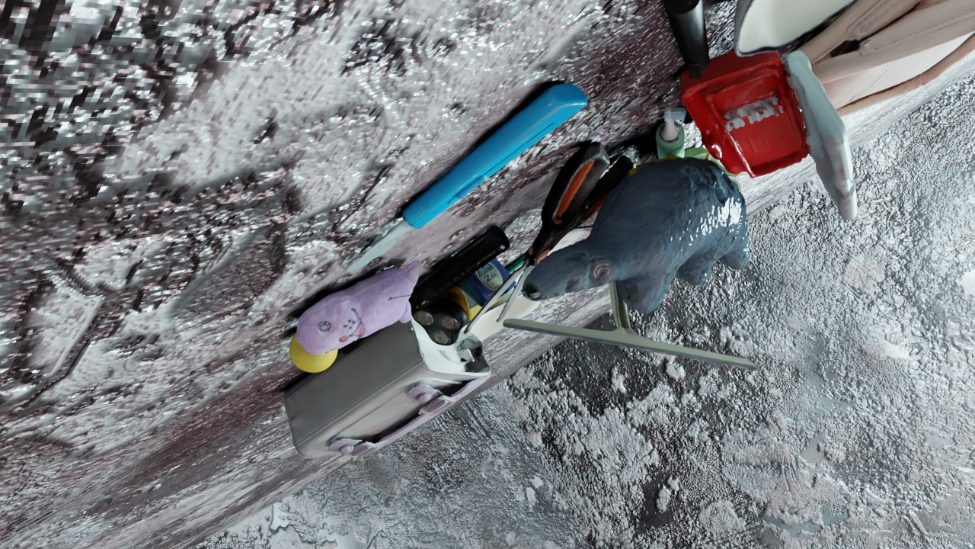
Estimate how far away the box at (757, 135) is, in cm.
57.2
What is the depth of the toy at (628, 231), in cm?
66.3
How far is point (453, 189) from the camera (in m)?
0.451
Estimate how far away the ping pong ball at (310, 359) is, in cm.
59.2
